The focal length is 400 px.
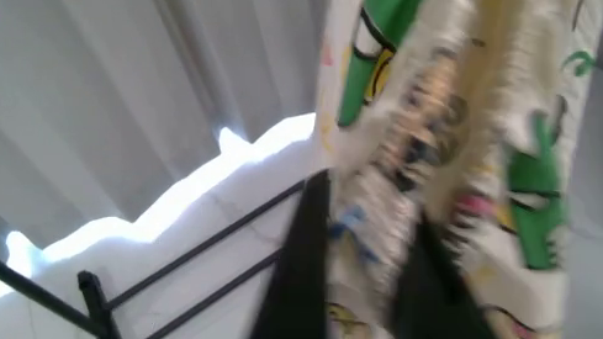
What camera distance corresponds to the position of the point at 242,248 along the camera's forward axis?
0.994 m

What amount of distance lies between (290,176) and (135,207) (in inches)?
16.59

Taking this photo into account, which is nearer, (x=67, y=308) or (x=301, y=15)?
(x=67, y=308)

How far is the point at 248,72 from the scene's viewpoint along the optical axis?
3.555 ft

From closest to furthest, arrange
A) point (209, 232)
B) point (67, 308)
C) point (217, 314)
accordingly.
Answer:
1. point (67, 308)
2. point (217, 314)
3. point (209, 232)

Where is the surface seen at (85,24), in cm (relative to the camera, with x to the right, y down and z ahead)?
(-42.7, -28.8, 82.8)

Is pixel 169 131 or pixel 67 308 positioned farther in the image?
pixel 169 131

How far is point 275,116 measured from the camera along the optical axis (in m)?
1.212

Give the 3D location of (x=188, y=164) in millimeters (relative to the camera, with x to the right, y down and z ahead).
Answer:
(-316, -12, 1143)

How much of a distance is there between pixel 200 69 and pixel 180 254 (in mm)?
466

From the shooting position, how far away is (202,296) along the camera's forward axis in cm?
92.4

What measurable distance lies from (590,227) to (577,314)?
23.3 centimetres

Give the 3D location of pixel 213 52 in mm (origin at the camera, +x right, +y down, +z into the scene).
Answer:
(-211, -283, 1002)

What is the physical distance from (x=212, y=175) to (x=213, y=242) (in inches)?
8.78

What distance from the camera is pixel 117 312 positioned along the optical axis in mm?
921

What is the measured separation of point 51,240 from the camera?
41.62 inches

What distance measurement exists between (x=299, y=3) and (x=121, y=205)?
0.689 m

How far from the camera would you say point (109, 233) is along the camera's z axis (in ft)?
3.504

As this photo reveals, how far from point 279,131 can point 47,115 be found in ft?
1.927

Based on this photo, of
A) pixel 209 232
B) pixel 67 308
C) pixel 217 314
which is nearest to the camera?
pixel 67 308

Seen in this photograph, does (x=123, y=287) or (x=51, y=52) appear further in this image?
(x=123, y=287)

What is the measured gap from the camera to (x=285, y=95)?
1.190 meters

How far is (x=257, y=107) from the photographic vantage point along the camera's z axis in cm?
116.0
